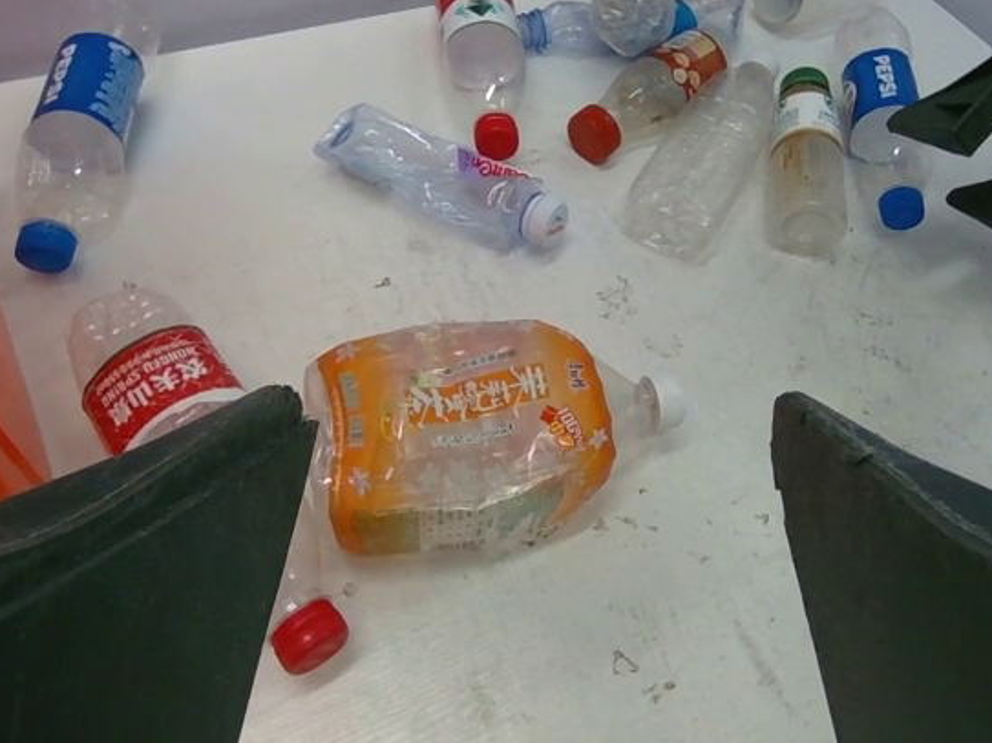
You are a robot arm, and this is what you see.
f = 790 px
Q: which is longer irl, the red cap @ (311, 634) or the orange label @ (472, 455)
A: The orange label.
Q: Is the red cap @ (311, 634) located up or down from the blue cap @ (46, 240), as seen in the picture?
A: Down.
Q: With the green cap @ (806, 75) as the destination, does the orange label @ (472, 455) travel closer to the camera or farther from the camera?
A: Farther.
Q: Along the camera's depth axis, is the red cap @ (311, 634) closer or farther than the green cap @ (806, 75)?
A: Closer.
